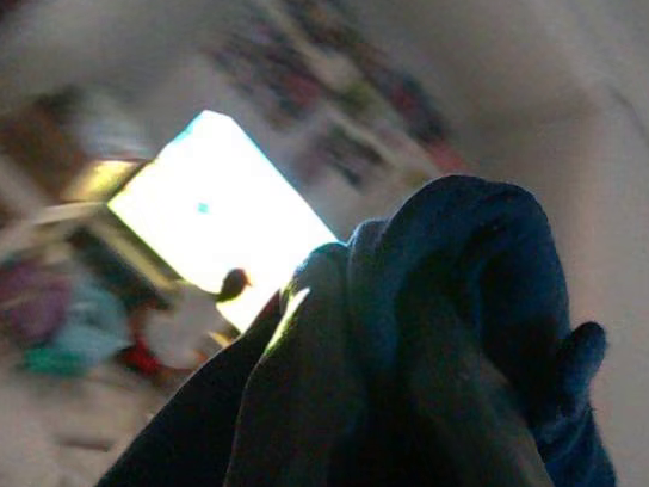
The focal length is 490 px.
the spot at pixel x=371, y=363 distance from lens: 0.07 m.
camera depth of the spot at pixel x=445, y=263: 0.08 m.
d(the spot at pixel x=371, y=363, the spot at pixel x=445, y=263): 0.03 m.
the spot at pixel x=434, y=300 distance to camera: 0.07 m.
estimated 3D distance, the spot at pixel x=248, y=407 to the spot at pixel x=340, y=313: 0.02 m.
